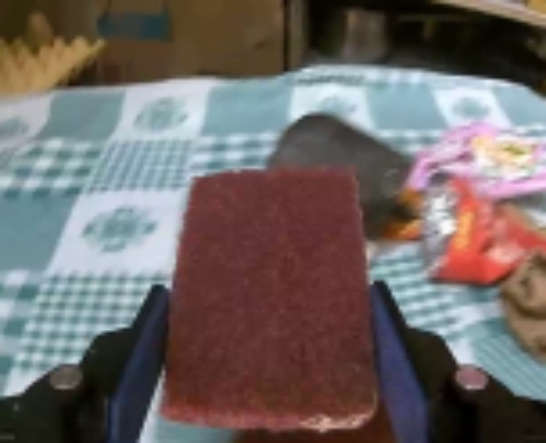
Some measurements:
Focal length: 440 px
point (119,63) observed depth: 75.1 centimeters
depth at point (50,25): 70.6 centimeters
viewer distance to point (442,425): 6.9 centimeters
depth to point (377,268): 26.1 centimeters
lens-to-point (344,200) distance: 13.7 centimeters
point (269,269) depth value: 12.2 centimeters
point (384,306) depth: 10.8 centimeters
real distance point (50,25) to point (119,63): 16.4 centimeters
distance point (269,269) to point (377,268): 15.3 centimeters
